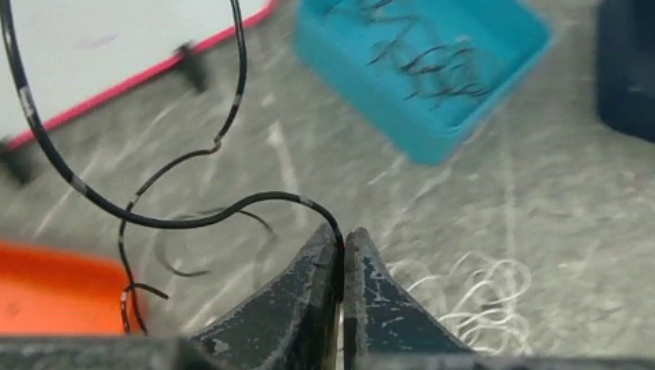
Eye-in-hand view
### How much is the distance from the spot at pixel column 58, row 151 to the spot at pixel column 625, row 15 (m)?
approx 0.541 m

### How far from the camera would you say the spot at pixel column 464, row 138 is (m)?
I'd say 0.546 m.

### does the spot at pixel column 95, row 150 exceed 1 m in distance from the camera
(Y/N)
N.

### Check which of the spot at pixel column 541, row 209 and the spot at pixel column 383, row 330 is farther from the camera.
Looks like the spot at pixel column 541, row 209.

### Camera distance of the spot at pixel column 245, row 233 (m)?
Estimated at 0.471 m.

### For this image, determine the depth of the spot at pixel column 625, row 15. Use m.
Its depth is about 0.575 m.

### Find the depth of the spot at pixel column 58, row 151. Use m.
It's 0.475 m away.

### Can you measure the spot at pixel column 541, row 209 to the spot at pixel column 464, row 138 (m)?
I get 0.095 m.

